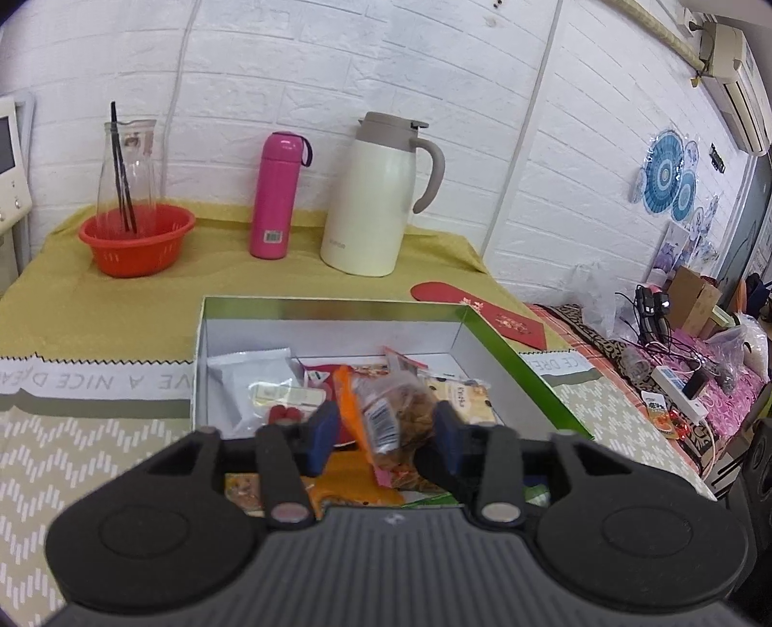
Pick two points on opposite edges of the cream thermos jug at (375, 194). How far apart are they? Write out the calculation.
Real size ≈ 13.9 cm
Edges: (338, 181), (423, 211)
Size in the image = √((423 − 338)² + (211 − 181)²) = 90 px
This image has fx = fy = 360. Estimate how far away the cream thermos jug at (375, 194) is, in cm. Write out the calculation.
Depth = focal length × real size / size in the image = 360 × 13.9 / 90 = 55.6 cm
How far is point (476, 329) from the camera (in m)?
0.386
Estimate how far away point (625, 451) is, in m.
0.339
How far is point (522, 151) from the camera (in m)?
0.681
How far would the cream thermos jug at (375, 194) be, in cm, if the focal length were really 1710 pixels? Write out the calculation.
Depth = focal length × real size / size in the image = 1710 × 13.9 / 90 = 264.1 cm
